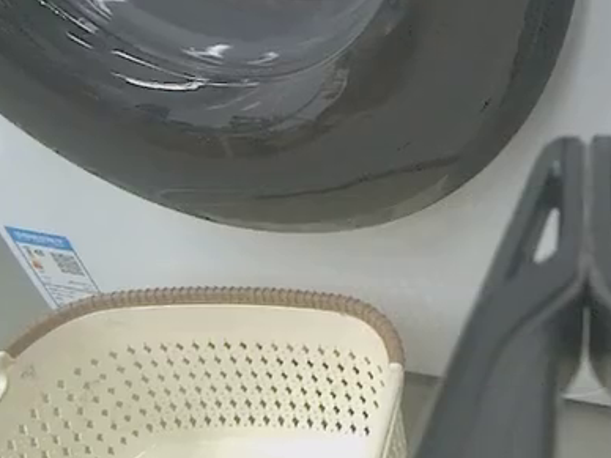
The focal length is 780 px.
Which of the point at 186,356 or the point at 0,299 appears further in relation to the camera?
the point at 0,299

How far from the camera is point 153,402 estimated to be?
71.8 centimetres

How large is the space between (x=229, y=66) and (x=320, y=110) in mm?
95

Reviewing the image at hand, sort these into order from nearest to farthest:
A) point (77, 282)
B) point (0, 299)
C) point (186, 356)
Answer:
point (186, 356), point (77, 282), point (0, 299)

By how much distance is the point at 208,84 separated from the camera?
518 mm

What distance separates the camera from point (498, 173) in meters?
0.480

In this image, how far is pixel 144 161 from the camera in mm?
559

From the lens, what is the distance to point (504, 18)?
346mm

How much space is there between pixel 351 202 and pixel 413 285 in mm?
133

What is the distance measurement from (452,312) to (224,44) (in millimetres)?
251

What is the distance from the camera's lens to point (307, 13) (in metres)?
0.497

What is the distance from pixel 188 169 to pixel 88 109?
0.252 ft

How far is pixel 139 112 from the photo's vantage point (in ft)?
1.760

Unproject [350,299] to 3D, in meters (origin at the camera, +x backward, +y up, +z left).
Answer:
(-0.586, -0.051, -0.032)

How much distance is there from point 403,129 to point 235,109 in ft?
0.381

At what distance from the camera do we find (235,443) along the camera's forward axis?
0.712 meters

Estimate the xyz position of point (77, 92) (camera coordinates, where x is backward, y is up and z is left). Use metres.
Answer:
(-0.556, 0.090, 0.140)

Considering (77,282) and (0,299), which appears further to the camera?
(0,299)

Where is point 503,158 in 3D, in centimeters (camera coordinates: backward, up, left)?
(-47.0, 4.2, -11.7)

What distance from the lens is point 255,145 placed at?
49.5cm

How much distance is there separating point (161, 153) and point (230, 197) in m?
0.051

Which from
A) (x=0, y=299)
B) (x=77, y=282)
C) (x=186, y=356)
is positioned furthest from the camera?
(x=0, y=299)
